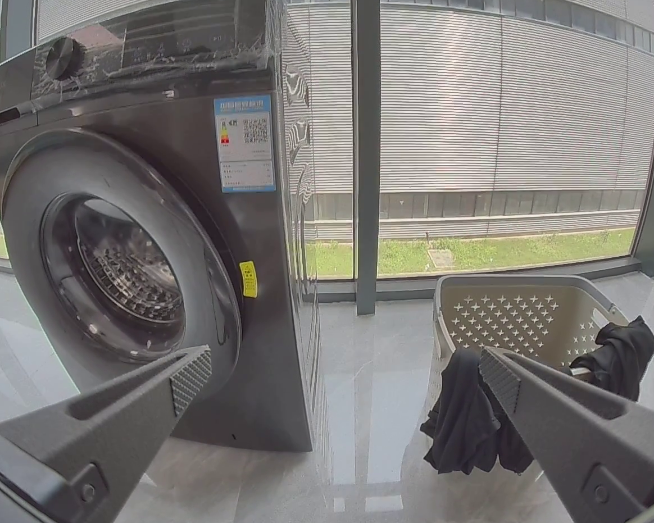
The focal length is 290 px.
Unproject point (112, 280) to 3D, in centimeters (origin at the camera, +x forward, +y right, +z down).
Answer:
(51.8, -42.9, 5.3)

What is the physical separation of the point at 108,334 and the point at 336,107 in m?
0.865

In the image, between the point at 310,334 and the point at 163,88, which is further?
the point at 310,334

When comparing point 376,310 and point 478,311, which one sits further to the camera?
point 376,310

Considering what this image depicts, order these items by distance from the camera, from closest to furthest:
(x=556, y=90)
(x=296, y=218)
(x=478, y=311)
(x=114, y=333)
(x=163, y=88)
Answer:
(x=163, y=88) → (x=296, y=218) → (x=114, y=333) → (x=478, y=311) → (x=556, y=90)

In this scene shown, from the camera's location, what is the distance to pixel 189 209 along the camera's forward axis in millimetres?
299

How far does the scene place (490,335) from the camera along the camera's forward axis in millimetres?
655

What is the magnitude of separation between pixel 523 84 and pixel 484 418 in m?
1.049

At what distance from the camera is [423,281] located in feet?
3.798

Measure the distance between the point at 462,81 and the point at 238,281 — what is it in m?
0.935

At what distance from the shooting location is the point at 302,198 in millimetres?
496

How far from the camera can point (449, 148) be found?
2.998ft

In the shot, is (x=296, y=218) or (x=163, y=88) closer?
(x=163, y=88)

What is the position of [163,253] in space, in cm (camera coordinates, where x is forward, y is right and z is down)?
(35.0, -21.0, -0.4)

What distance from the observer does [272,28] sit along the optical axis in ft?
0.816

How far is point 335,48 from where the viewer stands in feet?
2.500

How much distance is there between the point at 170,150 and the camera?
0.308m

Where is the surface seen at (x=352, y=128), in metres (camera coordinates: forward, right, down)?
(0.885, 0.081, -0.431)

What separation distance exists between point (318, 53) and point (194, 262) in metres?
0.799

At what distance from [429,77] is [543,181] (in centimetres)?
62.6

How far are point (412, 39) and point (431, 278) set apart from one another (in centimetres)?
90.2

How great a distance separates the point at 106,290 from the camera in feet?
1.729

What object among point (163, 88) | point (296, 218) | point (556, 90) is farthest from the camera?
point (556, 90)
